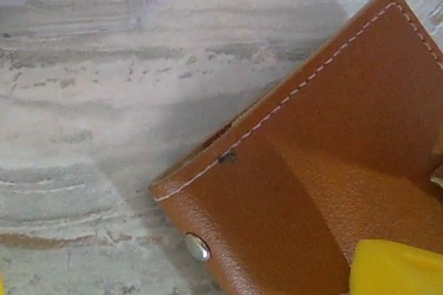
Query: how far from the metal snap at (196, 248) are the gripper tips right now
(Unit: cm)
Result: 0.7 centimeters.
